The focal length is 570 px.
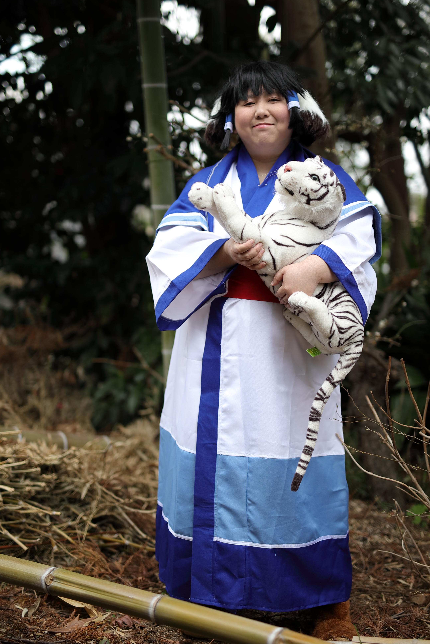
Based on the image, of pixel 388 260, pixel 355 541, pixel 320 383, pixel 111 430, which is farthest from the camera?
pixel 388 260

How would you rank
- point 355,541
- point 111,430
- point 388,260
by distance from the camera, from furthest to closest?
point 388,260
point 111,430
point 355,541

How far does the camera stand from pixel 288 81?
1.67m

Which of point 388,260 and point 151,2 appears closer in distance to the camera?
point 151,2

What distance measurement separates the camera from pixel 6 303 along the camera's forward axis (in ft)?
25.1

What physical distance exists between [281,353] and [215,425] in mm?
279

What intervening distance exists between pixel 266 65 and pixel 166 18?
1.71m

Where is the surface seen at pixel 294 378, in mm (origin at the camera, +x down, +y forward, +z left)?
(163, 1639, -229)

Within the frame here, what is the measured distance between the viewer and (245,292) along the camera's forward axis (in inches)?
65.3

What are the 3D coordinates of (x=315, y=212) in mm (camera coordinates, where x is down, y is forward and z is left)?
(-298, 1550, -275)

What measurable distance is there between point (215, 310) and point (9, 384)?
8.48 ft

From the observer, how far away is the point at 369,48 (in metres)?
2.83

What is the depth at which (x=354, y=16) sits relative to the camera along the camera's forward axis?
9.80 ft

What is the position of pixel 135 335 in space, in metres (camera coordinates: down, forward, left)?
(0.09, 3.76, 0.52)

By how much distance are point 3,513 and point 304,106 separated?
5.88 ft

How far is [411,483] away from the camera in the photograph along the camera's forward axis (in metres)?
2.83

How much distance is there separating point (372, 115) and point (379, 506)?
7.19 feet

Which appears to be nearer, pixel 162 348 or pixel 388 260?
pixel 162 348

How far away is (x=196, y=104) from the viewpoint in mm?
3094

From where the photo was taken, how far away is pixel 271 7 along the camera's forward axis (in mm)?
3158

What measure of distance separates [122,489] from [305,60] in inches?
88.1

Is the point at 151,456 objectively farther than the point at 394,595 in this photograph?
Yes

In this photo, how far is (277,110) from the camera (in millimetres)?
1657
